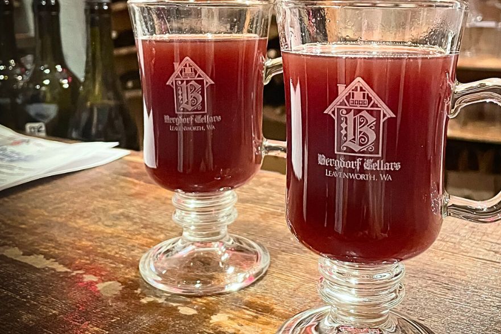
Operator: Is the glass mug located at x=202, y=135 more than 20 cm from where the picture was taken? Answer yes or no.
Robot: yes
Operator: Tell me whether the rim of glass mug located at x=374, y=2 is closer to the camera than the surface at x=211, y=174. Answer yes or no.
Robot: yes
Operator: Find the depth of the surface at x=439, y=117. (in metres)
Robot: 0.372 m
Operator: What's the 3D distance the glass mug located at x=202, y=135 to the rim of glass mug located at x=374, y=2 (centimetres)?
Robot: 12.3 cm
